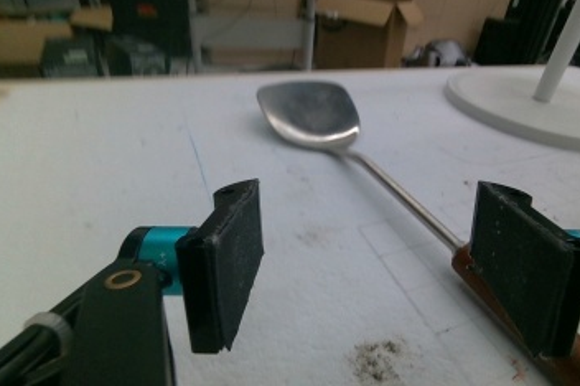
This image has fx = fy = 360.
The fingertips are 60 mm off the work surface.
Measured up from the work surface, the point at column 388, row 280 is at 0 mm.
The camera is 127 mm above the work surface.
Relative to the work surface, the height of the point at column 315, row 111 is 18 mm.
